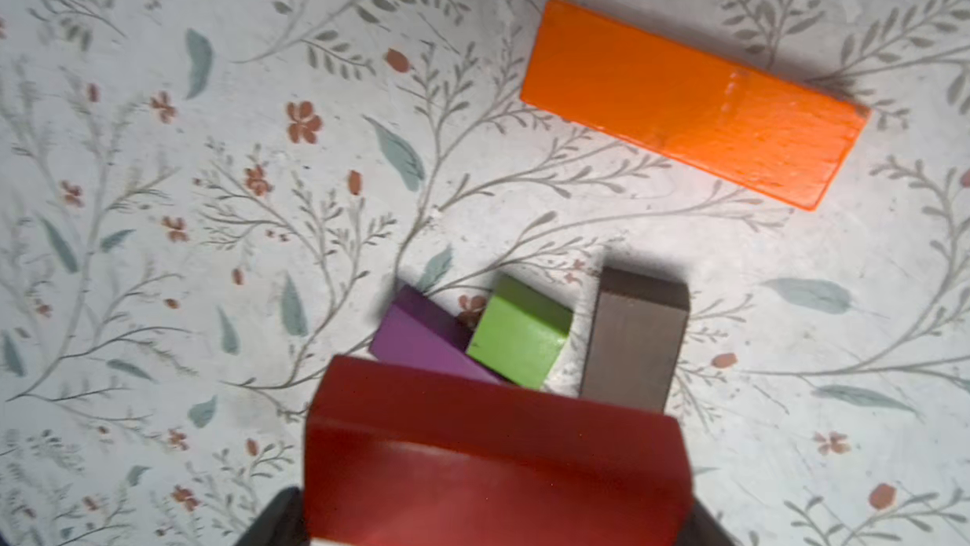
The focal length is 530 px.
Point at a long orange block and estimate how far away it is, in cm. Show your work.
Pixel: (695, 99)
Edges: (532, 50), (843, 162)
Size in pixels = sqrt((843 - 532)**2 + (162 - 50)**2) = 331 px
Real size ~ 8.9 cm
Distance = focal length * real size / size in pixels = 530 * 8.9 / 331 = 14.3 cm
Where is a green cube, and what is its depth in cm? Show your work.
Pixel: (517, 331)
Edges: (481, 314), (559, 354)
Size in pixels = sqrt((559 - 481)**2 + (354 - 314)**2) = 88 px
Real size ~ 3.1 cm
Distance = focal length * real size / size in pixels = 530 * 3.1 / 88 = 18.7 cm
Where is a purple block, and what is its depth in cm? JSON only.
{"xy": [422, 343], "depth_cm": 20.7}
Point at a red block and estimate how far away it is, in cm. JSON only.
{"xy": [492, 475], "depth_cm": 8.1}
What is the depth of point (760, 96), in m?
0.141
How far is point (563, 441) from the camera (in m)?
0.084
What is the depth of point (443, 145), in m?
0.191
